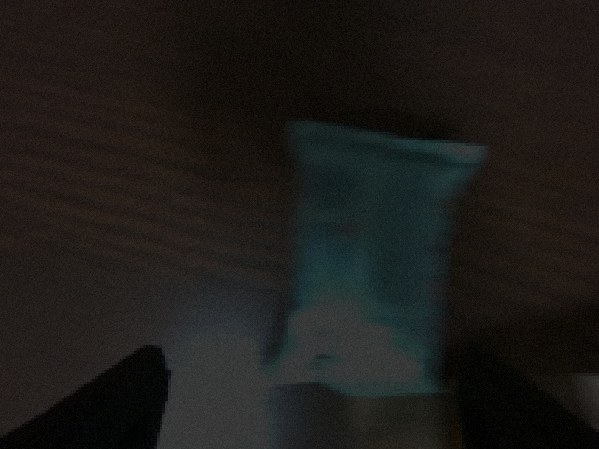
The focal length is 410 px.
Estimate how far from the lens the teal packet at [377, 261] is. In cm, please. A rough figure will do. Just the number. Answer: 18
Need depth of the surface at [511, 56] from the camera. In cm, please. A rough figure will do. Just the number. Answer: 21
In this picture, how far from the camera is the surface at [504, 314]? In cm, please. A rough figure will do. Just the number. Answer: 22
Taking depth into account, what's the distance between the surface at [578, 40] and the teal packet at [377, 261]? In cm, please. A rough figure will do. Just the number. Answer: 16
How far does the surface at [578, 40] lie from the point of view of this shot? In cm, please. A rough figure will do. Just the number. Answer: 21
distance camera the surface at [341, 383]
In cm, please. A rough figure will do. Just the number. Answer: 19
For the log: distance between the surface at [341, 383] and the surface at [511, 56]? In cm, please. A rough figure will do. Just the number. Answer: 19
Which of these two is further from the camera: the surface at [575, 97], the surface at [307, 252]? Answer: surface at [575, 97]
